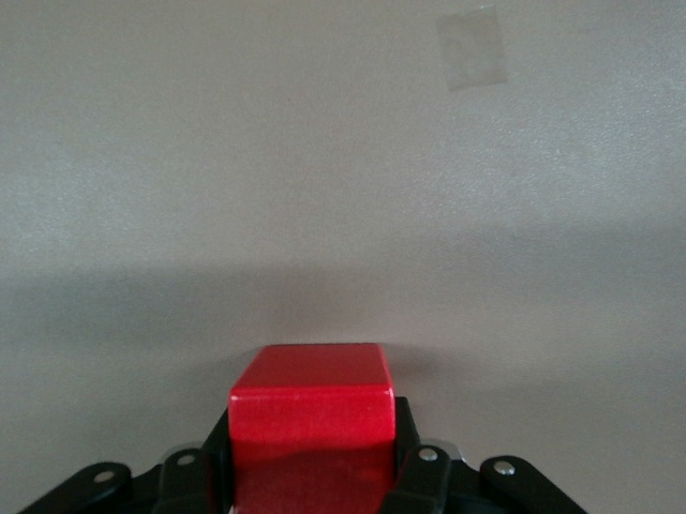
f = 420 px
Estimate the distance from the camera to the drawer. No drawer visible
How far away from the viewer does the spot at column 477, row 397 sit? 0.169 m
